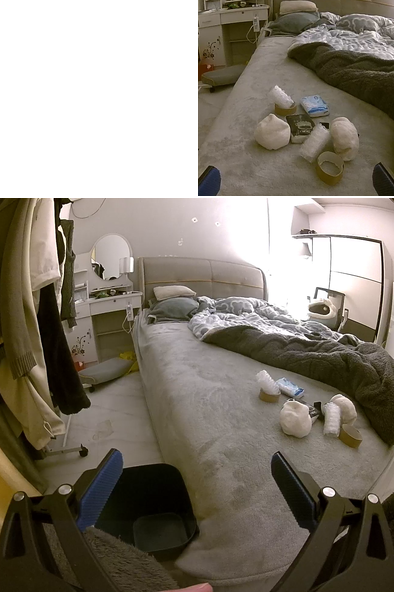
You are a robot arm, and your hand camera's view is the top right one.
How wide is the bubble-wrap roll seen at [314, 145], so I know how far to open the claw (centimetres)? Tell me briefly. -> Best guess: 3.4 cm.
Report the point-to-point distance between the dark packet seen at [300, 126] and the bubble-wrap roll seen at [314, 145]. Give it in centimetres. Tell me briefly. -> Roughly 7.1 cm in a straight line.
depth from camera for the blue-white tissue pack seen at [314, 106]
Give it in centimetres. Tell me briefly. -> Around 44.6 cm.
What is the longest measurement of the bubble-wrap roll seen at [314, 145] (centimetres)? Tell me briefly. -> About 6.2 cm.
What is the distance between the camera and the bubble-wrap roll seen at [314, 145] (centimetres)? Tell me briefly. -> Somewhere near 31.1 cm.
